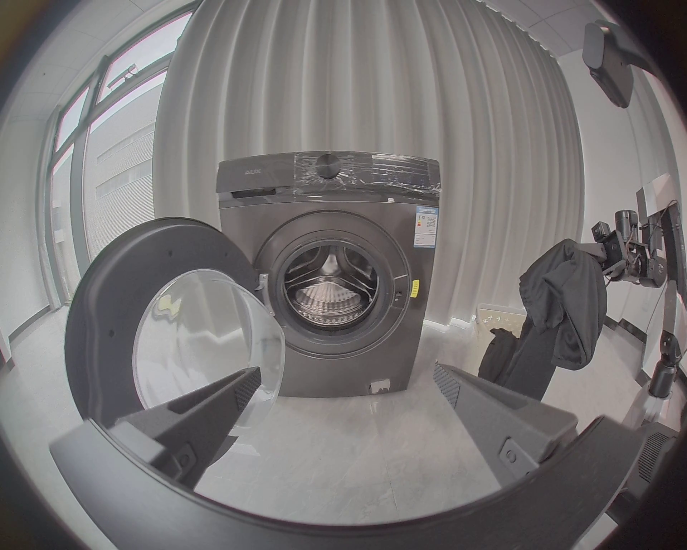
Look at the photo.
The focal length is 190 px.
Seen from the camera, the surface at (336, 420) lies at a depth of 56.8 cm.
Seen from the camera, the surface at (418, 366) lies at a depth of 81.1 cm.
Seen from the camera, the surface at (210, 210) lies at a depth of 76.0 cm.
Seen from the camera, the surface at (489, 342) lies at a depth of 47.8 cm.
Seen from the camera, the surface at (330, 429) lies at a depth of 53.2 cm.
